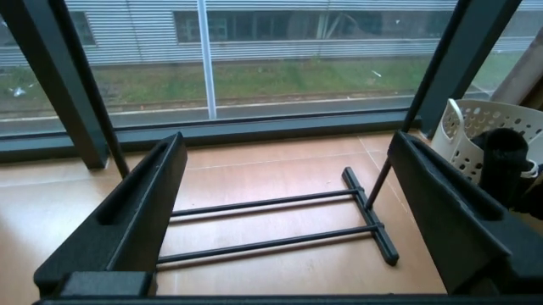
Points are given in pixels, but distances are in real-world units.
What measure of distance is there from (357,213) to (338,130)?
454 mm

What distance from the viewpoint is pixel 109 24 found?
3.054ft

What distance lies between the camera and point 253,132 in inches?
48.77

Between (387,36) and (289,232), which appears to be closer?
(289,232)

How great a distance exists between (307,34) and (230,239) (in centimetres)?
81.8

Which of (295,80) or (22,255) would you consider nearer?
(22,255)

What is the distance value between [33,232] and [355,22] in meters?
1.385

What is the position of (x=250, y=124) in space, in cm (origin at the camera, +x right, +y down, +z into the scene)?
(-8.1, -12.0, 127.6)

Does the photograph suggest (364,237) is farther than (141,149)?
No

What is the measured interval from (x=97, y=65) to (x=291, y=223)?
2.983 feet

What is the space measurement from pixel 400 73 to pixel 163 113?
1090mm

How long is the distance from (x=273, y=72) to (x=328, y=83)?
0.267 m

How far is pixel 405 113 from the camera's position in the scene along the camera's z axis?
4.669 ft

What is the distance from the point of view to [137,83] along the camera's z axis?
1.082 meters

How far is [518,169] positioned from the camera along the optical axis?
0.732 meters

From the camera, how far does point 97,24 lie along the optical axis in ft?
3.035

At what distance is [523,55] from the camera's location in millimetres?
1074

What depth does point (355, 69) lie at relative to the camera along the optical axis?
1.230 meters

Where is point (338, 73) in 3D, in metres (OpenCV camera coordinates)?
(0.312, -0.345, 1.223)

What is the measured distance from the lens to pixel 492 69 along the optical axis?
132.6cm

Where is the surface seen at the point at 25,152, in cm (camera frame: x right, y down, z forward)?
(-97.5, 0.6, 110.1)
